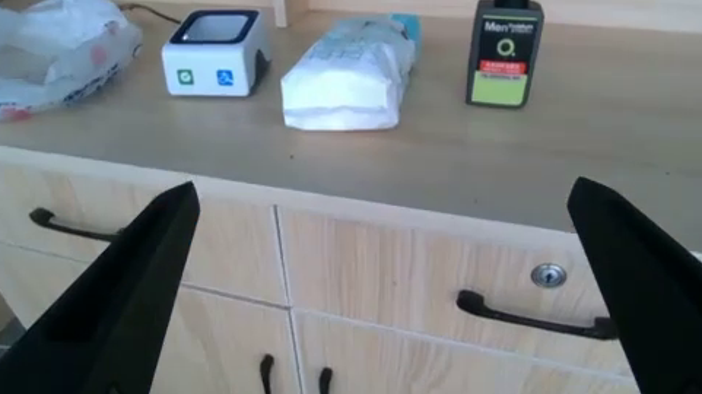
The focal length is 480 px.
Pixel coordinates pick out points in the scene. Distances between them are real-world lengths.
### Compute the norm of the vector from the point at (168, 162) to the point at (88, 285).
35.8 centimeters.

### Determine the distance from the point at (599, 64) to the point at (435, 199).
36.4 centimeters.

### Is the point at (599, 64) in front of the point at (88, 285), as seen from the camera? (yes/no)
No.

### What depth would a depth sensor at the camera report for the point at (435, 199)?
38.1 centimeters.

### Which has the larger distance to the camera, the point at (459, 83) or the point at (168, 162)?
The point at (459, 83).

### Find the distance between the point at (459, 83) and the point at (56, 212).
45.0 centimeters.

